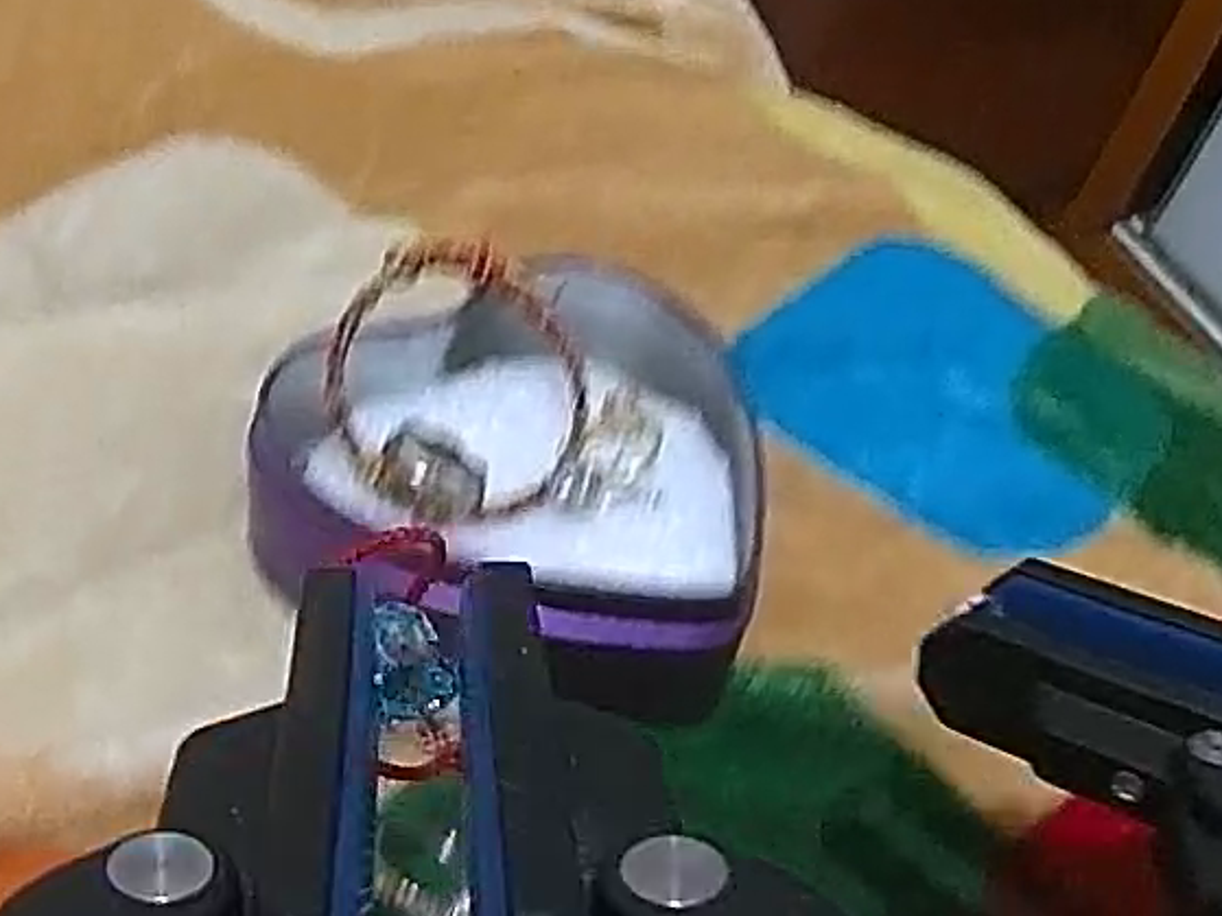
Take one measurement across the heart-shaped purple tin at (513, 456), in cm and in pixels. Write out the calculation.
Actual size ≈ 10.0 cm
Edges: (263, 376), (762, 537)
Size in pixels = sqrt((762 - 263)^2 + (537 - 376)^2) = 524 px
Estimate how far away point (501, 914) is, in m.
0.079
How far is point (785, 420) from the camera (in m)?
0.308
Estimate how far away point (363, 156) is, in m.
0.358
